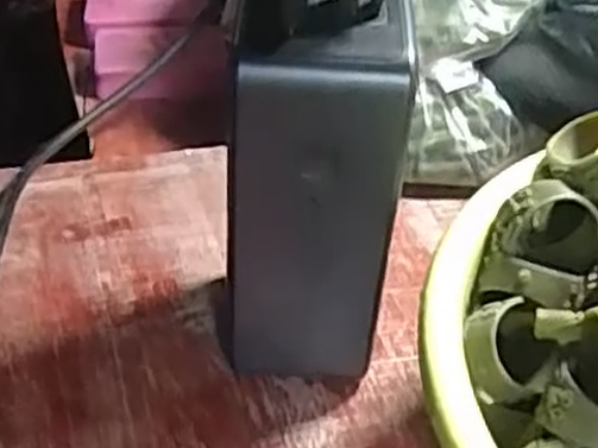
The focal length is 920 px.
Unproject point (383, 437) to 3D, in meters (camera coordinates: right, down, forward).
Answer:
(0.027, 0.070, 0.304)

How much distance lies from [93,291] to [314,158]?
5.21 inches

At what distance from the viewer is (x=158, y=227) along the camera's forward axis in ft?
1.207

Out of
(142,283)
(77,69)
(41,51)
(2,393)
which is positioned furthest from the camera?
(41,51)

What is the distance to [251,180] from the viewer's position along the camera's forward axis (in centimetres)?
25.5

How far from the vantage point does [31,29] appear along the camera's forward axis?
147.9 cm

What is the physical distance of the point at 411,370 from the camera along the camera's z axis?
0.326 m

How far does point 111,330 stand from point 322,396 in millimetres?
79

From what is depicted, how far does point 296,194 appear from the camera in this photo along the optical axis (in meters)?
0.257

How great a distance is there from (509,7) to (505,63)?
23 millimetres

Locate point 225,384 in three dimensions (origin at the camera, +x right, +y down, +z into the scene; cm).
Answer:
(-2.5, 5.5, 31.7)

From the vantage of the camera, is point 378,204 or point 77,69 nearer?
point 378,204

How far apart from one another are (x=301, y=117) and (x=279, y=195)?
0.028 meters

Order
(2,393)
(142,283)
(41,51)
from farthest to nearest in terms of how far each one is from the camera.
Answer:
(41,51) > (142,283) > (2,393)

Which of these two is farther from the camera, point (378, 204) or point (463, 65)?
point (463, 65)

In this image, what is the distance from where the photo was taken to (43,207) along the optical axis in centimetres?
37.2

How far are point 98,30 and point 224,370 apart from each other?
0.236 m

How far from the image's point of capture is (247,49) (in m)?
0.240

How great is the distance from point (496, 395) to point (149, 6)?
1.094 ft

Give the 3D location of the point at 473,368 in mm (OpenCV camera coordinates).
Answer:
(45, 37, 242)

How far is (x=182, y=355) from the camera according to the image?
1.065 ft

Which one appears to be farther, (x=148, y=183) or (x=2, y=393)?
(x=148, y=183)

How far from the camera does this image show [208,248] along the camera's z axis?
36.2 cm
